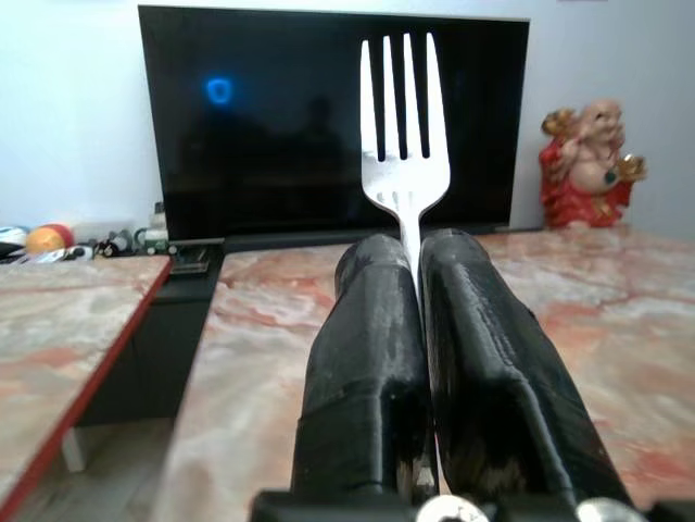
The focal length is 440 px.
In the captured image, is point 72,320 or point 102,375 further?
point 72,320

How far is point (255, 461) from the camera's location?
12.19 inches

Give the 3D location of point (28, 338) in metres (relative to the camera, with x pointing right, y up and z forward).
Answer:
(-0.368, -0.092, 0.493)

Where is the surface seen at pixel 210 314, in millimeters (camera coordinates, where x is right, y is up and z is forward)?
(-175, -71, 547)

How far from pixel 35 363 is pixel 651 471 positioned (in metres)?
0.55

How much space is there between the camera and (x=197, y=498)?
0.28 meters

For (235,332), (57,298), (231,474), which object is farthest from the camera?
(57,298)

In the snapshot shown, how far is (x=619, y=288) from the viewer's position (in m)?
0.60

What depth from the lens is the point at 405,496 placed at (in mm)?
63

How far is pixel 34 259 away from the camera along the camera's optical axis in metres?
1.08

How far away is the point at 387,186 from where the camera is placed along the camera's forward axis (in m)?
0.12

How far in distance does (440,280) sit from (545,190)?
137.0cm

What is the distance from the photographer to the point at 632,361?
424mm

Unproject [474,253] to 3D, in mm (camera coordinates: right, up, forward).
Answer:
(24, 1, 81)

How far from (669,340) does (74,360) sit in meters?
0.63

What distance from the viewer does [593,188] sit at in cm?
125.7

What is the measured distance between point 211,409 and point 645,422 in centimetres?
35.3

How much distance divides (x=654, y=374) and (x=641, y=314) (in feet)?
0.47

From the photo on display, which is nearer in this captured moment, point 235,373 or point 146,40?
point 235,373

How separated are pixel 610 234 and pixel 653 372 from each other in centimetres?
58.4

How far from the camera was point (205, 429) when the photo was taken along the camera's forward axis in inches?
13.52

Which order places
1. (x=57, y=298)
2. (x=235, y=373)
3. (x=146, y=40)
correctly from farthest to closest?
1. (x=146, y=40)
2. (x=57, y=298)
3. (x=235, y=373)
